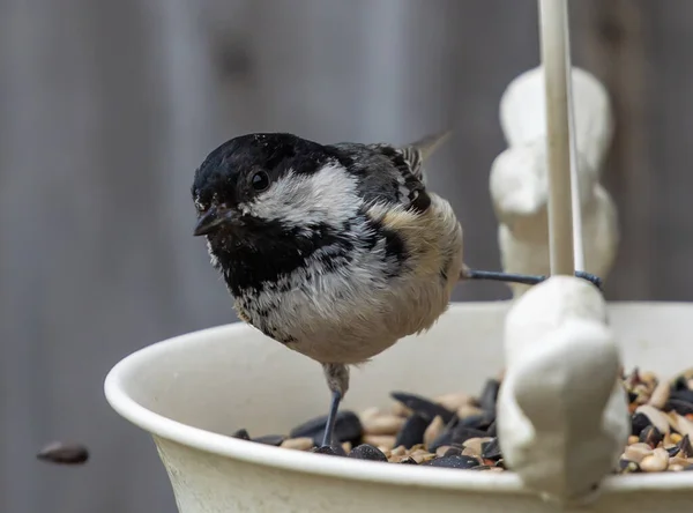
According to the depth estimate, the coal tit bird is 24.2 centimeters from the camera.
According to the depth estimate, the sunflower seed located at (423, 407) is 29.2 centimeters from the camera.
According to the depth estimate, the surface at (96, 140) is 35.1 centimeters from the camera.
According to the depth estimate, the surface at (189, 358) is 26.3 centimeters from the camera.
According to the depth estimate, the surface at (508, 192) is 29.7 centimeters from the camera.
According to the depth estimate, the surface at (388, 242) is 24.7 centimeters from the camera.
